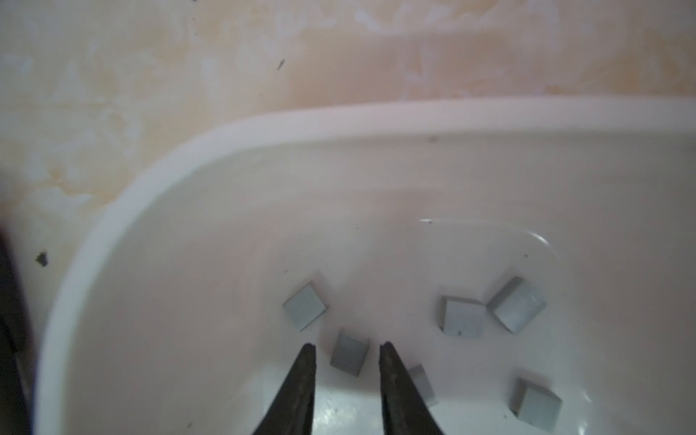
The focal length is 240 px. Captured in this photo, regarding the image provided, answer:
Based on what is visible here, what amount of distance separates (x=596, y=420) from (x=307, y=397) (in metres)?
0.112

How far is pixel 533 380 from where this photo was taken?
97mm

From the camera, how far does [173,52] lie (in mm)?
114

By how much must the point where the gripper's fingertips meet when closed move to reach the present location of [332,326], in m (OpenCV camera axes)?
(-0.005, -0.007, 0.009)

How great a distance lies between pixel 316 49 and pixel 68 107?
0.401ft

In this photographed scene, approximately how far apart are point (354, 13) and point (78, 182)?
149 millimetres

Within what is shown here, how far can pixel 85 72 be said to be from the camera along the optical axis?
117 mm

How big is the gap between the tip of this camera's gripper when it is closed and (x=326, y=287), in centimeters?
2.5

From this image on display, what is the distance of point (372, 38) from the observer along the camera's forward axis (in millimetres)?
109

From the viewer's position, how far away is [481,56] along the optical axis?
0.106 metres

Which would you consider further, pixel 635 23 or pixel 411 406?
pixel 635 23

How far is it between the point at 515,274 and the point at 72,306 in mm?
130

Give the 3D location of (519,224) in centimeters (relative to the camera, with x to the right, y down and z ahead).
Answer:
(6.9, 0.3, 9.6)

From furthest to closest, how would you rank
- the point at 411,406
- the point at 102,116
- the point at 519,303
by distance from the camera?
the point at 102,116
the point at 519,303
the point at 411,406

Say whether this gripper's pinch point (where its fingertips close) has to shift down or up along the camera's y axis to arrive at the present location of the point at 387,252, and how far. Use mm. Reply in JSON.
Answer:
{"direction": "up", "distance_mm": 37}

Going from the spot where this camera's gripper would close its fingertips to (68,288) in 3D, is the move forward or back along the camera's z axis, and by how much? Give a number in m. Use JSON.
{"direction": "back", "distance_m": 0.049}

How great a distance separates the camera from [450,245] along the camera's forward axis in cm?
10.0

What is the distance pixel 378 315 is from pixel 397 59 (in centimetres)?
10.4

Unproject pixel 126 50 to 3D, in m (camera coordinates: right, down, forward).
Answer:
(-0.105, -0.075, 0.116)

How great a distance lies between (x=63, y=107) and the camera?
117 mm

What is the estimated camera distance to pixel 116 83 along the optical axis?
0.116 meters

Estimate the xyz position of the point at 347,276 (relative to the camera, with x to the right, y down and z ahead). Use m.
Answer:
(0.001, 0.023, 0.103)

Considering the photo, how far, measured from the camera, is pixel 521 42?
10.5 centimetres

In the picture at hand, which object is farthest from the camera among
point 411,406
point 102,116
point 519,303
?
point 102,116

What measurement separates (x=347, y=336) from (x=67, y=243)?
139mm

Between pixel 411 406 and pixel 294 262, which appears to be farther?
pixel 294 262

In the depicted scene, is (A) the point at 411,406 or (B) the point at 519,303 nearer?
(A) the point at 411,406
